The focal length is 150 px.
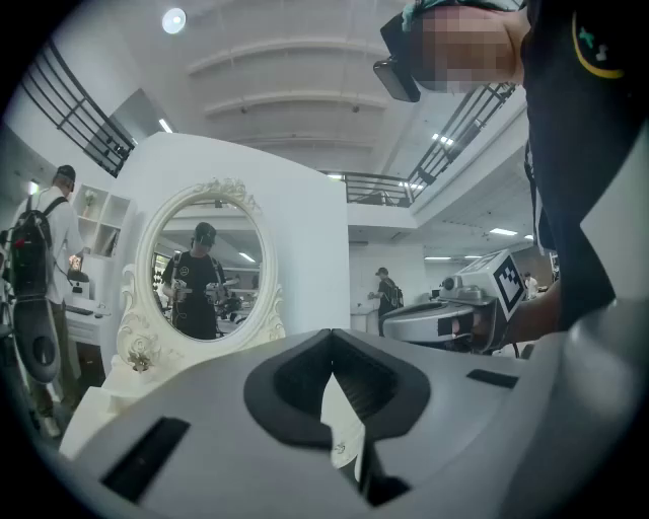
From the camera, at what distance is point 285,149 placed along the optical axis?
3145 millimetres

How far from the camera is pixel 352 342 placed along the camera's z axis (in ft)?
0.275

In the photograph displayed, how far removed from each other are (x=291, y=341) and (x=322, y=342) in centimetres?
2.1

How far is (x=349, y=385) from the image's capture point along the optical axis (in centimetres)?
8.2

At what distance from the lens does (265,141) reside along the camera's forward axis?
286.5cm

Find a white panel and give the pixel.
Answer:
[303,243]

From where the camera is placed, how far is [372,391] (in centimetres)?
6.1

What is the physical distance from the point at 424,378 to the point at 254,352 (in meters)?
0.078

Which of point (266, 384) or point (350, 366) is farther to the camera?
point (350, 366)

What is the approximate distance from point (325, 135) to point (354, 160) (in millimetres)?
887

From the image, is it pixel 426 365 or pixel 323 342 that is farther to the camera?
pixel 323 342

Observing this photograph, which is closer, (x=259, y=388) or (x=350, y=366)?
(x=259, y=388)

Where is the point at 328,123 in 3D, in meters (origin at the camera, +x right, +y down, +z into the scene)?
(0.073, -2.857, 2.612)

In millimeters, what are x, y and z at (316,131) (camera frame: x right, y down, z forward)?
(-169, -2809, 2809)

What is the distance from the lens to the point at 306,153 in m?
3.177

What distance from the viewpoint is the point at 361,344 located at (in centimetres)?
7.9

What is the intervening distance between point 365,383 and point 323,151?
4.046 m

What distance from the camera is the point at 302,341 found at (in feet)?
0.278
